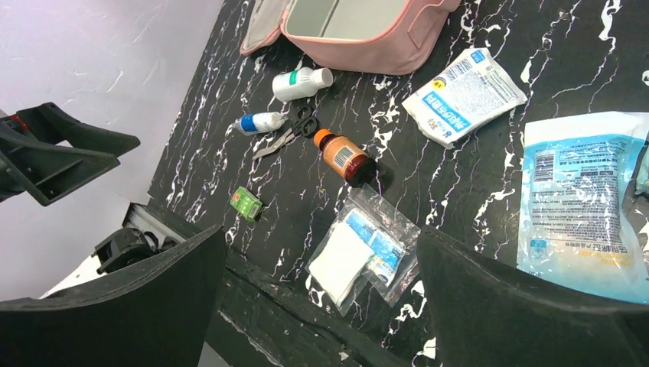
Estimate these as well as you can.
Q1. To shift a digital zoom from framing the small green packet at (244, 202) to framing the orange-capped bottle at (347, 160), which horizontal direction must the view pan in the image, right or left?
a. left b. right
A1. b

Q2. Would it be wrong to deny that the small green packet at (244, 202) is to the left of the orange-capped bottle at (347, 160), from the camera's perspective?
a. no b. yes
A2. b

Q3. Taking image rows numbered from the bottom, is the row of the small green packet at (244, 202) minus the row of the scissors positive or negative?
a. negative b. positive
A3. a

